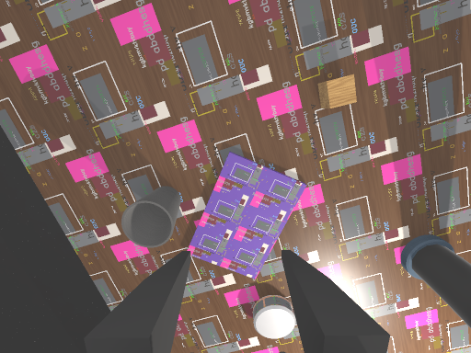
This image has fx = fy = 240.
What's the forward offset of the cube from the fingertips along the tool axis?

8.1 in

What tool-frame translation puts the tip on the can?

right: 3.0 in, down: 11.2 in, forward: 8.8 in

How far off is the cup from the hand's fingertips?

10.7 in

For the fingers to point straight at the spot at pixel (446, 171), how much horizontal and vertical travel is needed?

right: 14.7 in, up: 0.2 in

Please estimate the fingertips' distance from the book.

10.1 in

